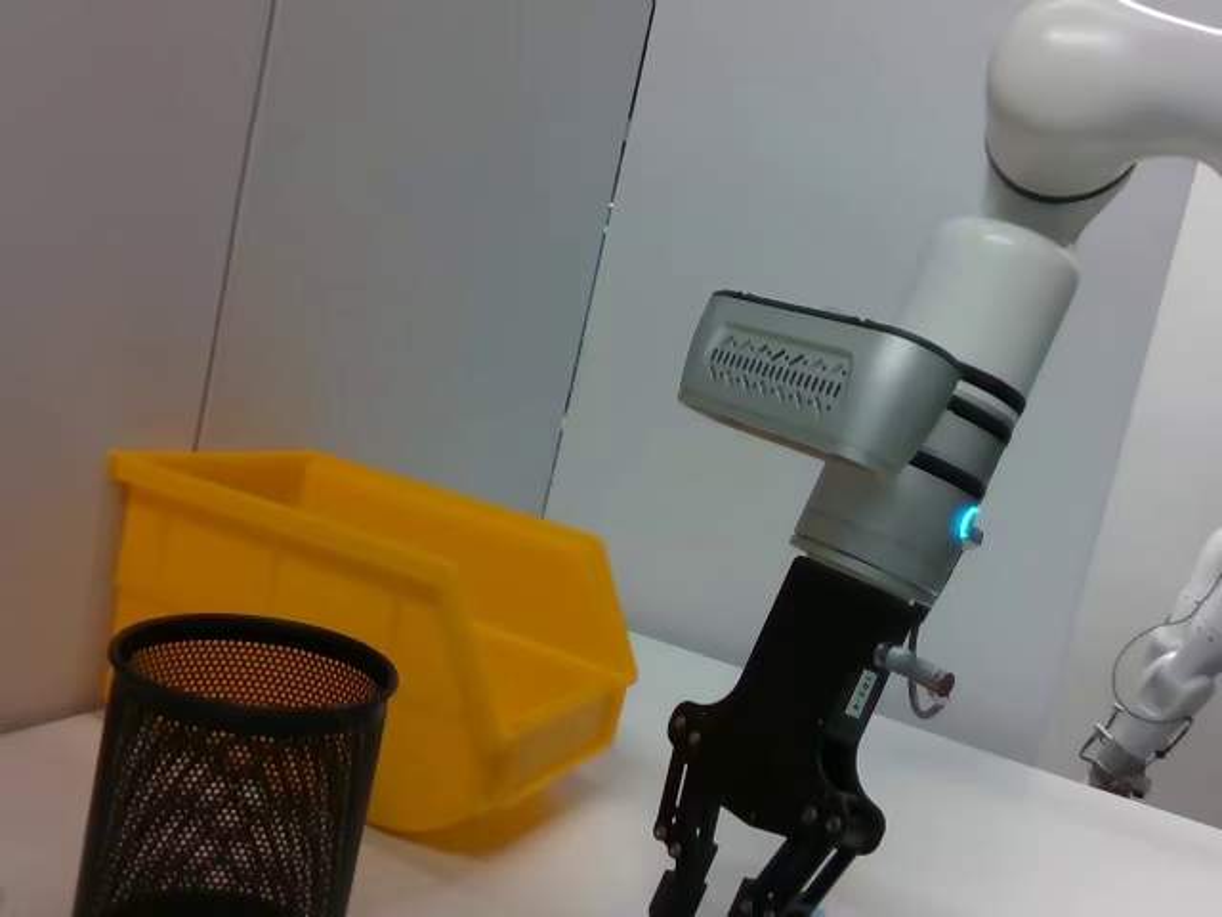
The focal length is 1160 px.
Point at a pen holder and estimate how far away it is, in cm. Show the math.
Position in the image: (231, 784)
Edges: (98, 756), (368, 794)
Apparent size = sqrt((368 - 98)^2 + (794 - 756)^2) = 273 px
True size ≈ 7.6 cm
Depth = focal length * true size / apparent size = 1160 * 7.6 / 273 = 32.3 cm
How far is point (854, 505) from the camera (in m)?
0.409
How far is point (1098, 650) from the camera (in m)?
2.434
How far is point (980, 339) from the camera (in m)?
0.419
